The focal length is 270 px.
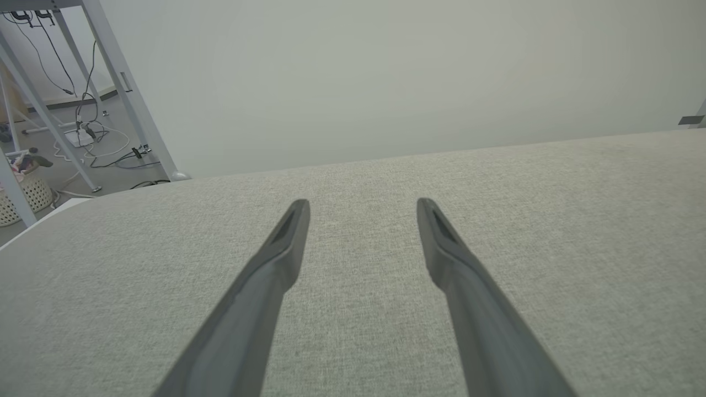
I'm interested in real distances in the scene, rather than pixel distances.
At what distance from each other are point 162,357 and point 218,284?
0.050 m

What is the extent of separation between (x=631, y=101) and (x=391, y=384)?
30.09 inches

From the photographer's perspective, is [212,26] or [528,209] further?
[212,26]

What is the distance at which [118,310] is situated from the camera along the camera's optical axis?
173 millimetres

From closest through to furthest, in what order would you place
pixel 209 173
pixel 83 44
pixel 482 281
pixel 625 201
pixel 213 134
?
pixel 482 281, pixel 625 201, pixel 213 134, pixel 209 173, pixel 83 44

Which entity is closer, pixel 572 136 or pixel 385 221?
pixel 385 221

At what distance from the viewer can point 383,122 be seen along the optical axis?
1.792 ft

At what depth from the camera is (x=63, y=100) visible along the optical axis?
1921 mm

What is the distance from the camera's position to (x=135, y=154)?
4.298 feet

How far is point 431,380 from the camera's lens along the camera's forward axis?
0.128m

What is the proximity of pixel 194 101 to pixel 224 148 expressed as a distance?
0.104 metres

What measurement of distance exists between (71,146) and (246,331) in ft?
4.714

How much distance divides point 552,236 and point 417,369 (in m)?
0.144

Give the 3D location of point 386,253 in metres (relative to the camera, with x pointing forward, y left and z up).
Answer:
(0.195, -0.024, -0.047)

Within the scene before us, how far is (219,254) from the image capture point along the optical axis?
0.683ft

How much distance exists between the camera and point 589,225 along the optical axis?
0.204 metres

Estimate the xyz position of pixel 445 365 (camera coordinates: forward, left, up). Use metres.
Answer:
(0.133, -0.047, -0.089)

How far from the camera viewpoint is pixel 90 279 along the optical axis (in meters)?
0.200

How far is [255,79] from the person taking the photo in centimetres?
48.9

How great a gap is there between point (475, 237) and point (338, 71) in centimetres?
39.8

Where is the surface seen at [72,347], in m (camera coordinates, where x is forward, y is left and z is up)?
(0.154, 0.173, -0.098)

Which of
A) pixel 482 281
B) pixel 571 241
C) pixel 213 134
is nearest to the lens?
pixel 482 281

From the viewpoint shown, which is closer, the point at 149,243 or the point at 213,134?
the point at 149,243
